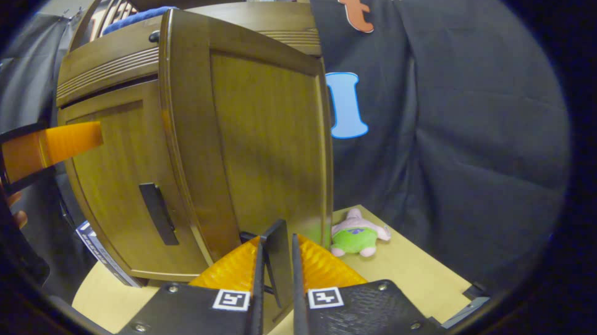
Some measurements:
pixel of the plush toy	x=355, y=235
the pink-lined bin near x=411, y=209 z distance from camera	not in this picture
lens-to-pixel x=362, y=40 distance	68.3 centimetres
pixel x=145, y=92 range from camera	20.4 centimetres
